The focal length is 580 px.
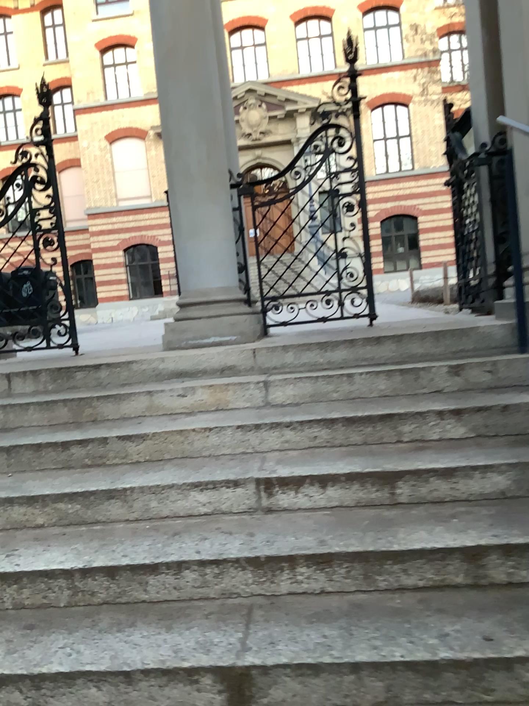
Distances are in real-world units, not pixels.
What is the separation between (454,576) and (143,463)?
1.27m

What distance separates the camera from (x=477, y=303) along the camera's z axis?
410cm

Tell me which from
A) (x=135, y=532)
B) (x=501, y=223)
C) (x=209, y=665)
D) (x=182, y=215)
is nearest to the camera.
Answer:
(x=209, y=665)

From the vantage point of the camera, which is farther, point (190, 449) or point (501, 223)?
point (501, 223)

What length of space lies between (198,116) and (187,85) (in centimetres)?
20

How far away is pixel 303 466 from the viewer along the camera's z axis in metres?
2.22

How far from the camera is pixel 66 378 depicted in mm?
3246

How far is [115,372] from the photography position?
10.5 ft

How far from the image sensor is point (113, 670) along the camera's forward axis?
154cm

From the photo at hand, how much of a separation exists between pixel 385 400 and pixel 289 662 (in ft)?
4.31

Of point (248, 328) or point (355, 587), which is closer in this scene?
point (355, 587)

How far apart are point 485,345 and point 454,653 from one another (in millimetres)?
1779

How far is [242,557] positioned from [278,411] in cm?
86

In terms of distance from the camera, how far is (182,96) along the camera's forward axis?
11.7 ft

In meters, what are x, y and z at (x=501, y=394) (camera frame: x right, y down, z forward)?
(1.04, 0.21, 2.55)

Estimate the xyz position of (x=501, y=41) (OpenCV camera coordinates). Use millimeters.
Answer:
(1448, -1845, 3555)

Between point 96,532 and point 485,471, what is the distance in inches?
55.9

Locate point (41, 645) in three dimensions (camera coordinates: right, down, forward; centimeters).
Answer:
(-63, 85, 167)

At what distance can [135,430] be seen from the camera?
8.53ft

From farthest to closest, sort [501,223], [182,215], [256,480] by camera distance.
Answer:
[501,223]
[182,215]
[256,480]

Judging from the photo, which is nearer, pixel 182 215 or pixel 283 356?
pixel 283 356

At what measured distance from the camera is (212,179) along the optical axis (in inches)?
142

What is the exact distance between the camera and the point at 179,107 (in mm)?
3592
